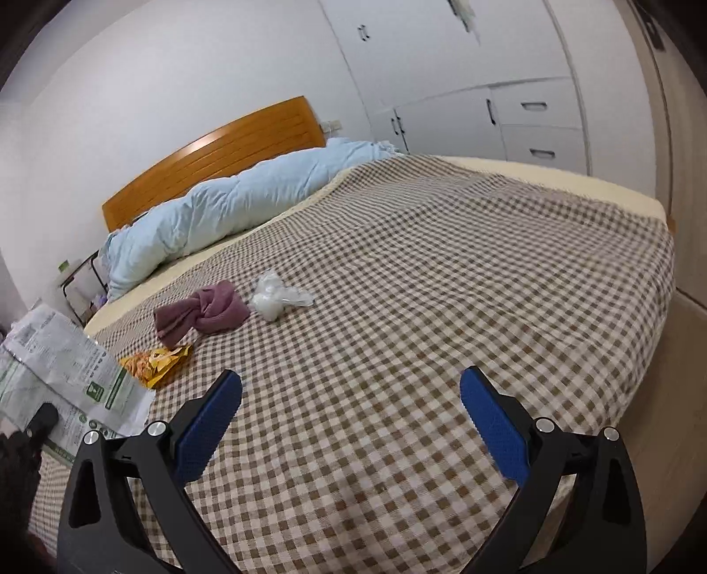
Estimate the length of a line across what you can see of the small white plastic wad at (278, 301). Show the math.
Actual size ≈ 5.0 cm
Endpoints: (267, 321), (287, 286)
Size in the image = √((287 - 267)² + (321 - 286)²) = 40 px
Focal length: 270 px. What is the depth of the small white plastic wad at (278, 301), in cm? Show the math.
Distance from the camera = focal length · actual size / size in the image = 270 · 5.0 / 40 = 33.8 cm
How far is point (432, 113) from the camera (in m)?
1.239
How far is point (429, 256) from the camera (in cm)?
32.6
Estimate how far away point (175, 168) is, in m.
1.472
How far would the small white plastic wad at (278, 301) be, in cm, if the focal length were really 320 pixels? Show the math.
Distance from the camera = focal length · actual size / size in the image = 320 · 5.0 / 40 = 40.0 cm
